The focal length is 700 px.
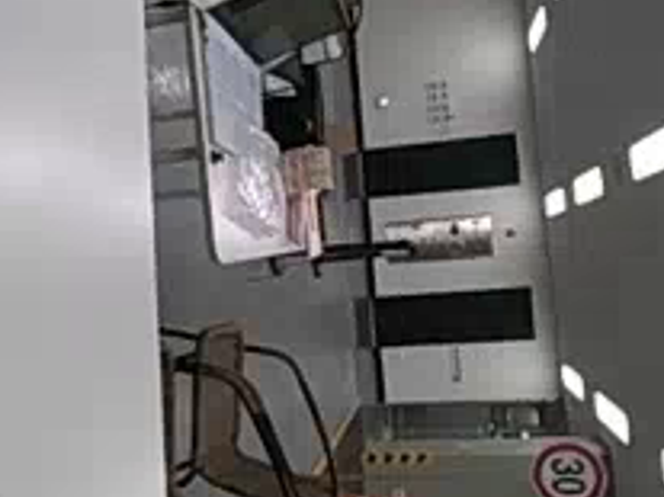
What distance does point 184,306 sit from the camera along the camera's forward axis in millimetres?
3181

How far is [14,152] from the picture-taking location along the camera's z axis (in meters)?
0.46

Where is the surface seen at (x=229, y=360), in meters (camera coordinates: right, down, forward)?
(-0.315, 0.339, 2.097)

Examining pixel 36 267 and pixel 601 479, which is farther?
pixel 601 479

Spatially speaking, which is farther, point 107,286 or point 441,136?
point 441,136

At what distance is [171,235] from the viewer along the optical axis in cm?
308.9

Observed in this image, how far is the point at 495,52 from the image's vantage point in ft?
32.19

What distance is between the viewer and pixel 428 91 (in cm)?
994.6

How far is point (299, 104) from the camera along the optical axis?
1661 millimetres

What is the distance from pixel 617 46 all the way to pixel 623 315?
2.43 m

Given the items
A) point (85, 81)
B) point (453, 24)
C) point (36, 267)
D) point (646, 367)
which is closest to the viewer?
point (36, 267)

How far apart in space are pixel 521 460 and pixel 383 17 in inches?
240.10

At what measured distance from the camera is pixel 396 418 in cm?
1056.9

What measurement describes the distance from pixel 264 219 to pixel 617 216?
19.037ft

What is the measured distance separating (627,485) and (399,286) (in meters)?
4.13

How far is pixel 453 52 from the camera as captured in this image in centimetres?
985.9

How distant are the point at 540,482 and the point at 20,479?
185.92 inches

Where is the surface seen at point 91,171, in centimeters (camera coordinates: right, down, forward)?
(-20.0, -6.4, 56.0)

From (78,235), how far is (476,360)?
33.492 feet

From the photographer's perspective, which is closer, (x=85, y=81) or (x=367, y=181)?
(x=85, y=81)

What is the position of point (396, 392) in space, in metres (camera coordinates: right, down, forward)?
(0.914, 2.136, 10.518)

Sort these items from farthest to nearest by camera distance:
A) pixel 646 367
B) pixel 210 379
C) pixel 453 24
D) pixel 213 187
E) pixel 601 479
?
1. pixel 453 24
2. pixel 646 367
3. pixel 601 479
4. pixel 210 379
5. pixel 213 187

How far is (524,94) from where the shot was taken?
9.85 meters
